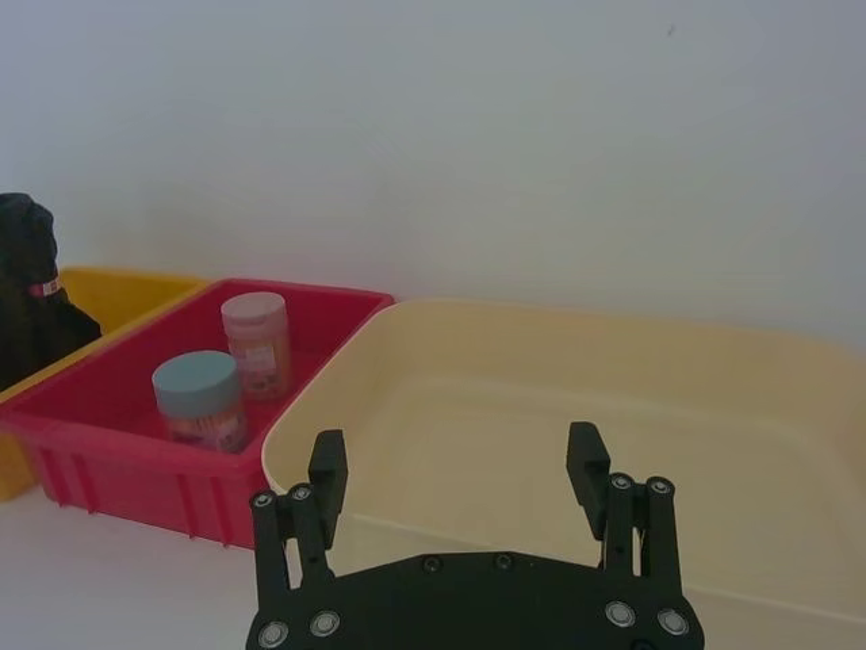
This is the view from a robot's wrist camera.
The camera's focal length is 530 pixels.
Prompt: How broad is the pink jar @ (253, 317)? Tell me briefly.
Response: Close to 46mm.

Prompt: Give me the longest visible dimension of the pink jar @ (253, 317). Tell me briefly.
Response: Looks like 87mm.

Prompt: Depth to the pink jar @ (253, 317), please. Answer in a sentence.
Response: The camera is 406mm from the pink jar @ (253, 317).

